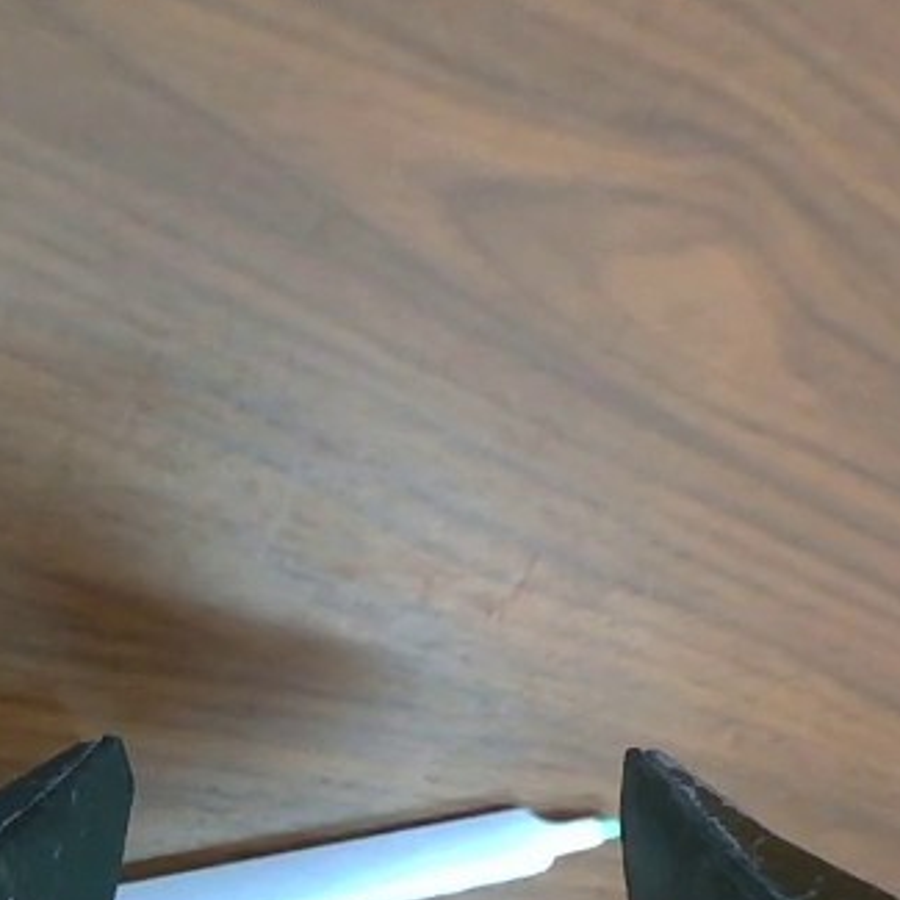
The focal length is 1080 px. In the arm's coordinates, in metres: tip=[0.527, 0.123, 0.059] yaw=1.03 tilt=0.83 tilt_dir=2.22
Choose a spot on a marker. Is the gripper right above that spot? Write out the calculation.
Marker: pixel (261, 895)
Where the gripper would land: (289, 716)
Gap right in the image ≈ -0.005 m
Gap up in the image ≈ -0.030 m
Image right, in the arm's axes = (cos(yaw), sin(yaw)) = (cos(1.03), sin(1.03)) = (0.515, 0.857)
Image up, in the arm's axes = (-sin(yaw), cos(yaw)) = (-0.857, 0.515)
Move = gap right · image right + gap up · image up = -0.005 · (0.515, 0.857) + (-0.030) · (-0.857, 0.515) = (0.023, -0.020) m
New position = tip + move = (0.527, 0.123) + (0.023, -0.020) = (0.550, 0.103) m
Length of the move = √(0.023² + (-0.020)²) = 0.030 m
Lined up (within 0.02 m)? 0.030 ≥ 0.02, so no
